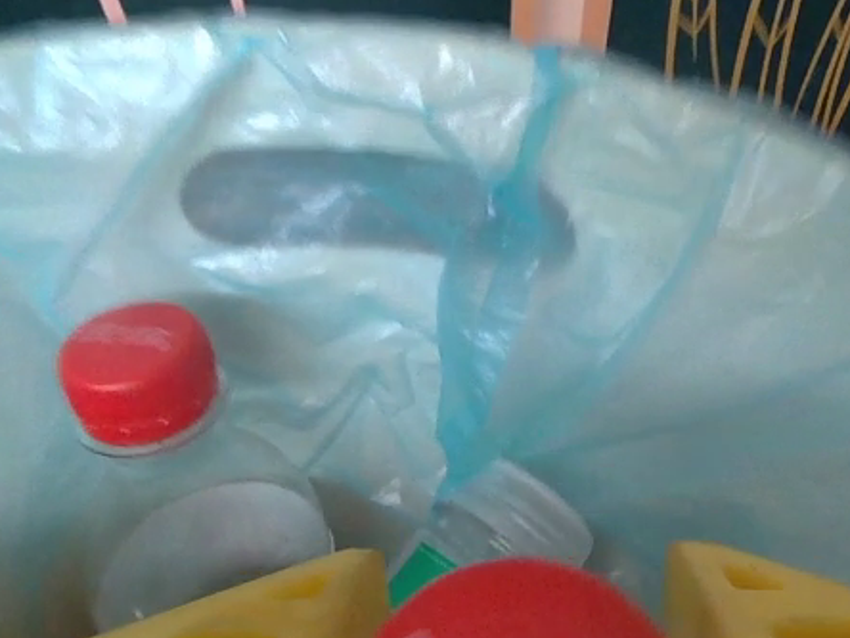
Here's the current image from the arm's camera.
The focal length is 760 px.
Q1. Would a small move of the gripper to the camera's right take it farther from the red-capped bottle at pixel (138, 376)?
A1. Yes.

Q2. Splitting the image down the middle, would the right piece hold less or more of the blue bag at pixel (755, 338) than the left piece?
A2. More.

